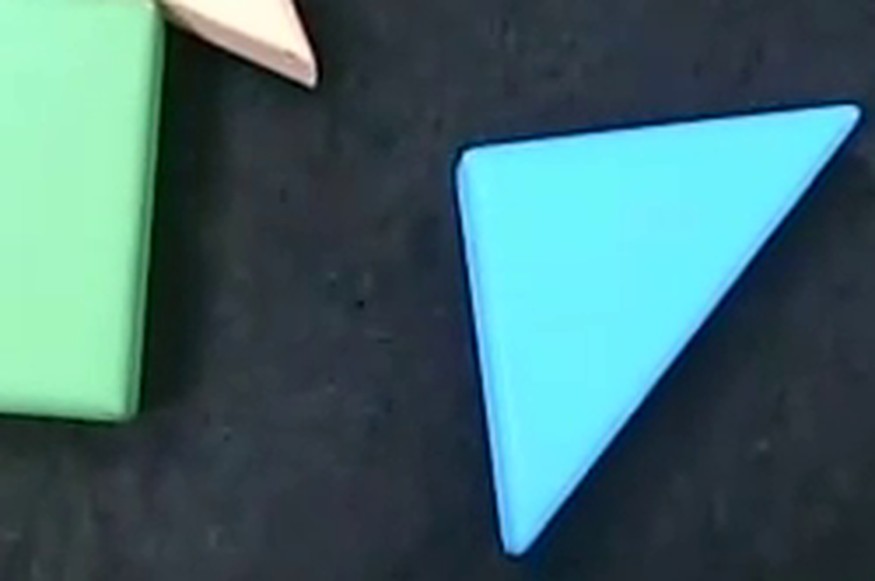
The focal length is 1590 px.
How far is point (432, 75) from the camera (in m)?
0.142
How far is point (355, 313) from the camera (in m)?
0.142
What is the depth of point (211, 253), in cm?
14.1
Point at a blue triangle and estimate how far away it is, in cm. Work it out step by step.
Location: (610, 236)
Edge pixels: (462, 157), (691, 336)
Apparent size = √((691 - 462)² + (336 - 157)²) = 291 px
Physical size ≈ 2.5 cm
Depth = focal length · physical size / apparent size = 1590 · 2.5 / 291 = 13.7 cm
